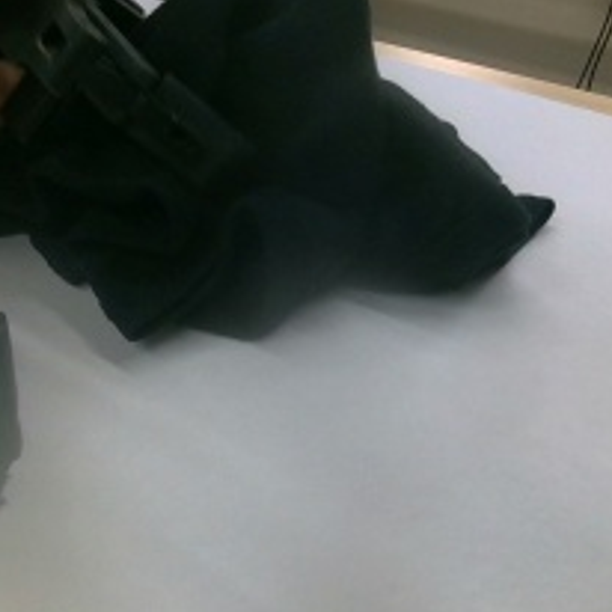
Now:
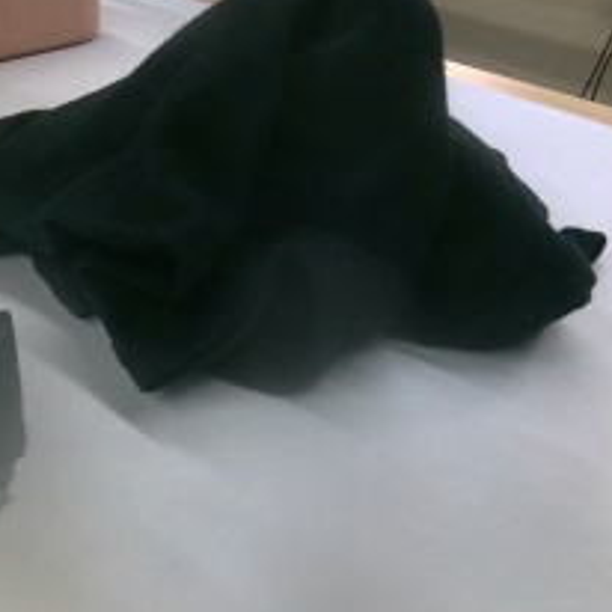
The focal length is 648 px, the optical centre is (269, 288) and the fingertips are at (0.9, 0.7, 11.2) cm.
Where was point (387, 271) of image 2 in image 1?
[337, 227]
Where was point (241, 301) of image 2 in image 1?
[209, 256]
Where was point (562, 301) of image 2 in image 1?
[501, 248]
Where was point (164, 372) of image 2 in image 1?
[147, 322]
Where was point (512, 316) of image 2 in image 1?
[454, 262]
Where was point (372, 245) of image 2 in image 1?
[322, 204]
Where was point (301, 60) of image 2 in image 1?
[242, 41]
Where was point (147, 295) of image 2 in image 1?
[133, 252]
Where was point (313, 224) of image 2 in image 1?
[268, 187]
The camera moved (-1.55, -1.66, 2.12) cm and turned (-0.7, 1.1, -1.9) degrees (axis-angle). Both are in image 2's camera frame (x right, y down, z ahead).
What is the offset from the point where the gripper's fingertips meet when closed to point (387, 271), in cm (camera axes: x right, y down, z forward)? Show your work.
Same point in image 1: (337, 227)
Lens distortion: small
Without the rotation = (337, 227) rotated by (0.7, -1.1, 1.9) degrees = (327, 221)
Parallax in x = 327 - 387 = -60 px
Pixels from centre = 327 - 269 = 58 px
Depth = (focal length * move right - pixels from centre * move ahead) / parallax = (648 * (-1.55) - 58 * 2.12) / (-60) = (-1004.4 - 122.96) / (-60) = -1127.36 / (-60) = 18.8 cm
Right of the camera = (x - centre x) * depth / focal length = (387 - 269) * 18.8 / 648 = 3.4 cm
Down from the camera = (y - centre y) * depth / focal length = (271 - 288) * 18.8 / 648 = -0.5 cm
Offset = (right, down, depth) - fingertips = (3.4, -0.5, 18.8) - (0.9, 0.7, 11.2) = (2.5, -1.2, 7.6) cm
Would the fingertips close on that exact spot? no
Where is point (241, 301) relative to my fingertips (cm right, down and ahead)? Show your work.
Same point in image 1: (209, 256)
Lens distortion: small
Without the rotation = (209, 256) rotated by (0.7, -1.1, 1.9) degrees = (198, 246)
Parallax in y = 246 - 301 = -55 px
Pixels from centre = 246 - 288 = -42 px
Depth = (focal length * move down - pixels from centre * move ahead) / parallax = (648 * (-1.66) - (-42) * 2.12) / (-55) = (-1075.68 - (-89.04)) / (-55) = -986.64 / (-55) = 17.9 cm
Right of the camera = (x - centre x) * depth / focal length = (241 - 269) * 17.9 / 648 = -0.8 cm
Down from the camera = (y - centre y) * depth / focal length = (301 - 288) * 17.9 / 648 = 0.4 cm
Offset = (right, down, depth) - fingertips = (-0.8, 0.4, 17.9) - (0.9, 0.7, 11.2) = (-1.7, -0.3, 6.7) cm
Would the fingertips close on that exact spot? no
